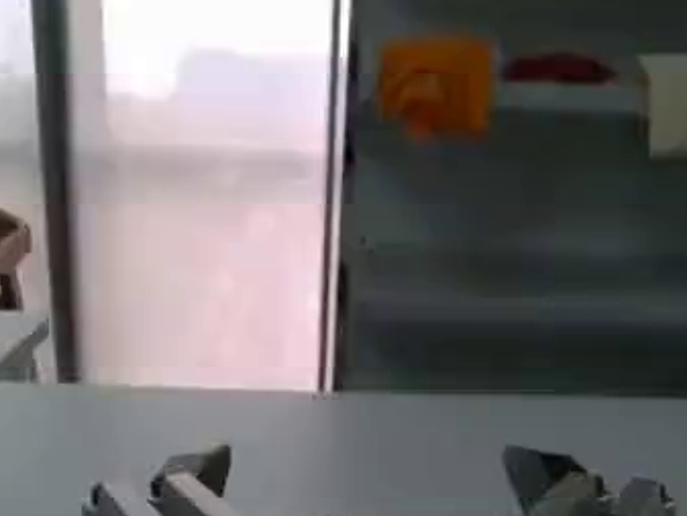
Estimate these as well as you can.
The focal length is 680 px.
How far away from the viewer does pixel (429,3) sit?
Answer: around 143.2 cm
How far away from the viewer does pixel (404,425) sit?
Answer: around 55.9 cm
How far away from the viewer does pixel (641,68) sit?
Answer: around 111.5 cm
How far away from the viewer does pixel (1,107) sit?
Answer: around 165.6 cm
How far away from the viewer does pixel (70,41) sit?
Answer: around 161.5 cm
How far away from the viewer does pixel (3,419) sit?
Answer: around 53.2 cm
